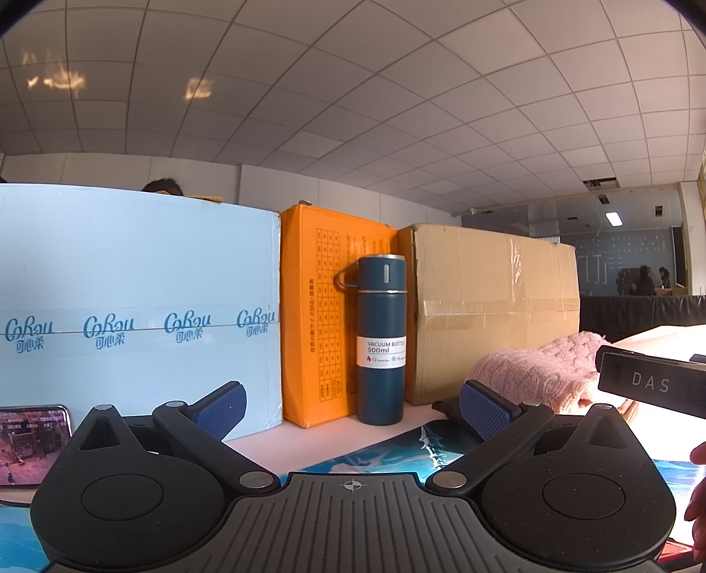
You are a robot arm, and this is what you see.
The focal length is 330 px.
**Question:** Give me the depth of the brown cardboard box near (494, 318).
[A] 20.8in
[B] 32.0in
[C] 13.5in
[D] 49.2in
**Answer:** A

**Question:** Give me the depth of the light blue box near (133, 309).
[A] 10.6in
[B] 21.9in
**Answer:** A

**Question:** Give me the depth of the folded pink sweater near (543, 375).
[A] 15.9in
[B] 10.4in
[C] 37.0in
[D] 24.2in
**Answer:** B

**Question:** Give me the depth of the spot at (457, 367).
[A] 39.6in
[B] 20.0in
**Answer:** B

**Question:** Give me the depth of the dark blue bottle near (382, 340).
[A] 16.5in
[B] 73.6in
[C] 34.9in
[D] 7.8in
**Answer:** A

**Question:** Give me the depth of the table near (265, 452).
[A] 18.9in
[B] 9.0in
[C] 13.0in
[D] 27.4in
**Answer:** C

